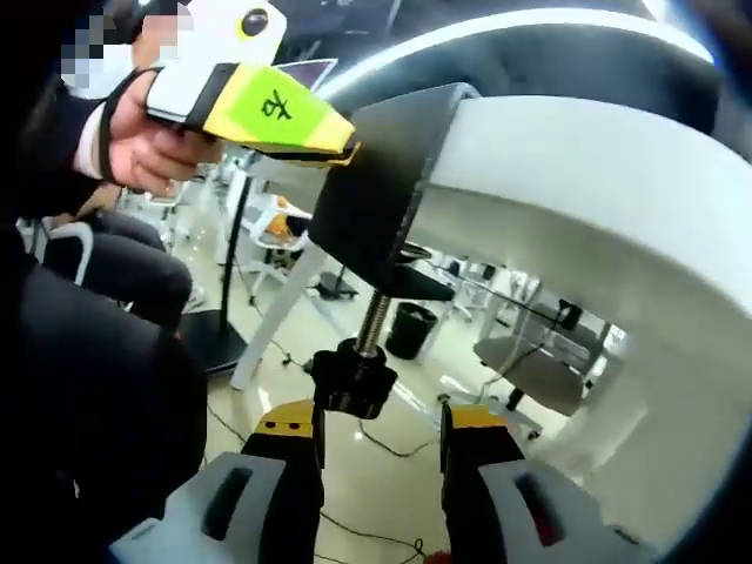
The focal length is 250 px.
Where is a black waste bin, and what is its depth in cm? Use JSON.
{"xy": [414, 323], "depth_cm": 138.3}
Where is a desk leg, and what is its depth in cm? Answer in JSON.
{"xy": [309, 264], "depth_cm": 65.0}
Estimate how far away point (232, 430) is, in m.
0.557
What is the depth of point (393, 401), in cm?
101.3
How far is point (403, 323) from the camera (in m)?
1.407
